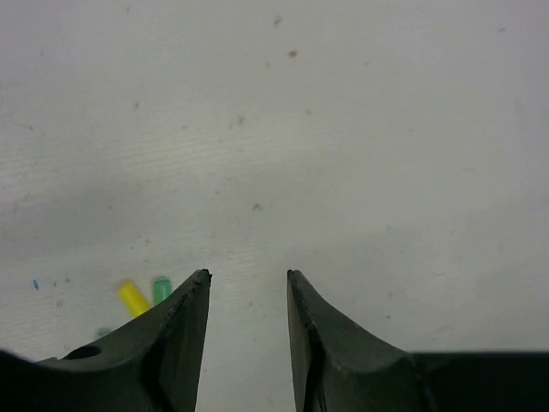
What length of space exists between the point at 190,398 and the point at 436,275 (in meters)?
0.32

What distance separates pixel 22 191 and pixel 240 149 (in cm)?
14.6

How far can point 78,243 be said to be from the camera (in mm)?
238

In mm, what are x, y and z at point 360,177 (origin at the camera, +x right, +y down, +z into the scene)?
(76, -25, 320)

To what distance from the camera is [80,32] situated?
0.23m

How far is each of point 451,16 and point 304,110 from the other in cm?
19.0

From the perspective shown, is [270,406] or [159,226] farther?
[270,406]

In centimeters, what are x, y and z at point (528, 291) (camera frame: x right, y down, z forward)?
(29.7, 10.0, 41.8)

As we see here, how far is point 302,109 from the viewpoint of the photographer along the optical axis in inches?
11.64

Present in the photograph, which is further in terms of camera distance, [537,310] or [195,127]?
[537,310]

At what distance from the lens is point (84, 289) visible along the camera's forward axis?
241mm

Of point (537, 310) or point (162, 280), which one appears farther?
point (537, 310)

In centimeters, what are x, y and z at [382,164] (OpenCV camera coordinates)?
(9.7, -3.8, 32.9)

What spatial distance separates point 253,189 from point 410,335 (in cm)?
21.7

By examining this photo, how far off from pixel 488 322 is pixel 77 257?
0.41 metres

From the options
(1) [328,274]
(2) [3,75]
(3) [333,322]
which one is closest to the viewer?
(3) [333,322]

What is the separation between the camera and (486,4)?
1.206 ft

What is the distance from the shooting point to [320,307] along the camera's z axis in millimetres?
102

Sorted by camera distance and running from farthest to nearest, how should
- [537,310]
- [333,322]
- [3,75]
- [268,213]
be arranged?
[537,310] > [268,213] > [3,75] > [333,322]

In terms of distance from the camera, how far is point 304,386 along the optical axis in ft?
0.29

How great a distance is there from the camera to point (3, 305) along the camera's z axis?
22.4cm

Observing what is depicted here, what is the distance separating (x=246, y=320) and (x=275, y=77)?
19.3cm

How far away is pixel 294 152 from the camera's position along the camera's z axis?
0.29 metres
